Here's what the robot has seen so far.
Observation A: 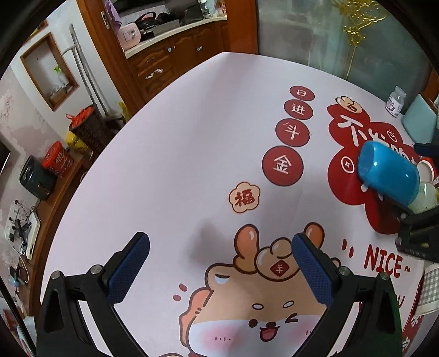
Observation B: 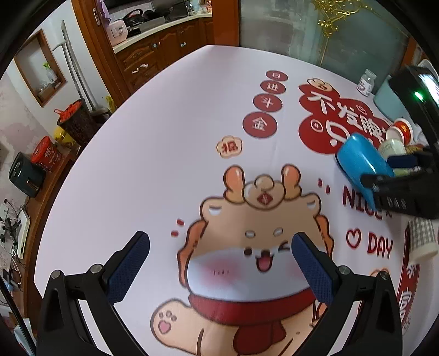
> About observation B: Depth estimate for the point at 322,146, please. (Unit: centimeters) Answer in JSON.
{"answer_cm": 22.8}
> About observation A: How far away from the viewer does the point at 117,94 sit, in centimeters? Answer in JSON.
{"answer_cm": 88.3}
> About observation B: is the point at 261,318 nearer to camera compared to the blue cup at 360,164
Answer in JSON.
{"answer": true}
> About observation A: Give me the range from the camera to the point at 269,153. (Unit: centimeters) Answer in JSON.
{"answer_cm": 21.8}
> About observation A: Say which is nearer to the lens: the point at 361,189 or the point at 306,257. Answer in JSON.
{"answer": "point at 306,257"}
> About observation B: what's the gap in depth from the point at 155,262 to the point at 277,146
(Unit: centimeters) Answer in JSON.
{"answer_cm": 6.1}
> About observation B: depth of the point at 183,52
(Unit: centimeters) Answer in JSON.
{"answer_cm": 130.2}
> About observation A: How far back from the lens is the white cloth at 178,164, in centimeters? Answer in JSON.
{"answer_cm": 22.7}
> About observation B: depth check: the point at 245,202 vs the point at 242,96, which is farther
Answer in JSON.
{"answer": "point at 242,96"}
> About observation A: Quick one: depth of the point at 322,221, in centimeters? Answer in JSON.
{"answer_cm": 16.6}
